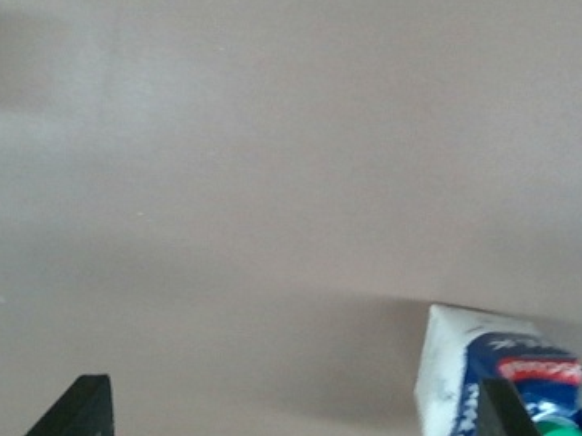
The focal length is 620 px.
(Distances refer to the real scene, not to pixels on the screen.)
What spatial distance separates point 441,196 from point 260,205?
0.135 metres

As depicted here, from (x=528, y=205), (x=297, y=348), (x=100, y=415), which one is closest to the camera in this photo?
(x=100, y=415)

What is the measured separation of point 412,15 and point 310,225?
173 millimetres

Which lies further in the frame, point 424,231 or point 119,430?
point 119,430

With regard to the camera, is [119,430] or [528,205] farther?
[119,430]

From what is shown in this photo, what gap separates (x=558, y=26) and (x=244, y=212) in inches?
10.59

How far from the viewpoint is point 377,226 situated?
1.512 feet

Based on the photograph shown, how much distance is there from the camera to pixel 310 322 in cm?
47.4

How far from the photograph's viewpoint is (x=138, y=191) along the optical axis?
0.482 metres

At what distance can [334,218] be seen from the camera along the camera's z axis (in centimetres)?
46.4

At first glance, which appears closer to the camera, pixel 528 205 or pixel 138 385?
pixel 528 205

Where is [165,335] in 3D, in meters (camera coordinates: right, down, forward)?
(-0.095, 0.089, 0.489)

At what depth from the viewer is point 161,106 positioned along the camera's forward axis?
18.65 inches

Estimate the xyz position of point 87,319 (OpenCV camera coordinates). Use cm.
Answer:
(-15.6, 7.8, 49.5)

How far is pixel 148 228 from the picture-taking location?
1.585 feet

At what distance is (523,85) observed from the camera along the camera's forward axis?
0.438 meters

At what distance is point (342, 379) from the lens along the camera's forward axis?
47.4cm

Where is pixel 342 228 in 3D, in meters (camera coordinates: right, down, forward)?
(0.039, 0.007, 0.464)

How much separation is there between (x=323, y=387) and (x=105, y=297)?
0.180 m

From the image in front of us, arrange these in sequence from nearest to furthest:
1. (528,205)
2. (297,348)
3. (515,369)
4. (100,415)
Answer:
(100,415) < (515,369) < (528,205) < (297,348)

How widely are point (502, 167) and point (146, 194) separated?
0.878ft

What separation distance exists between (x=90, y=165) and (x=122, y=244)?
0.065 meters

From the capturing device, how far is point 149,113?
0.475m
